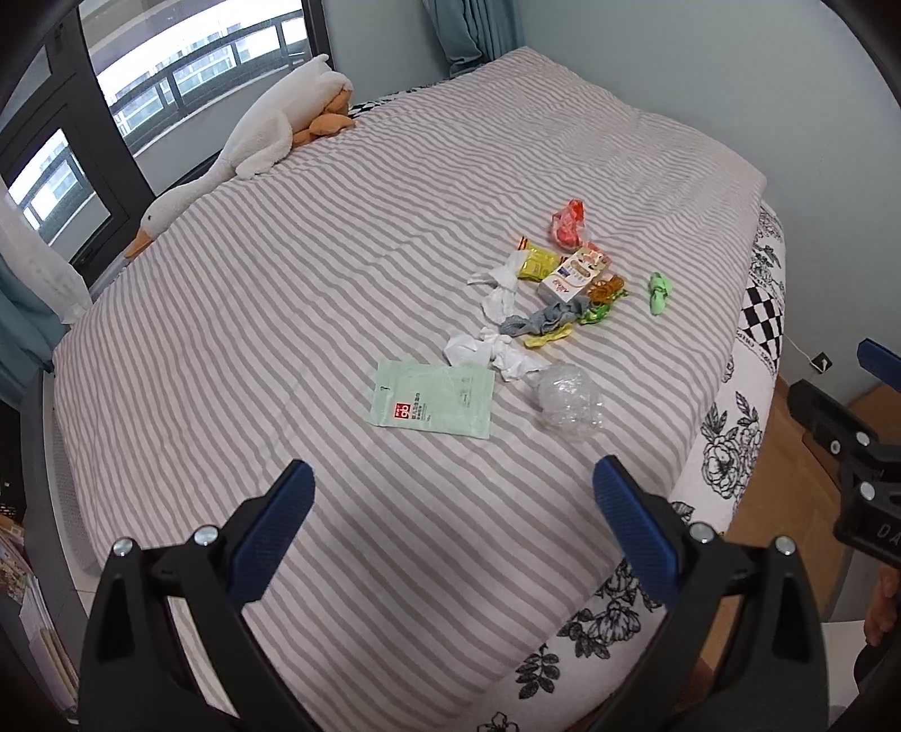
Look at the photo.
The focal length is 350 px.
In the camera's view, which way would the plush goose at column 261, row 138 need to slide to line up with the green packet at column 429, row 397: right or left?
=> right
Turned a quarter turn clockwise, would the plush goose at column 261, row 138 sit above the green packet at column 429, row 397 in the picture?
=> yes
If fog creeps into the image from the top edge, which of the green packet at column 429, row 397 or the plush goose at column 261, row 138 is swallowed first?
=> the plush goose
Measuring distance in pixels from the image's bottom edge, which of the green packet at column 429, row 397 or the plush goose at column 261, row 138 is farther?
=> the plush goose
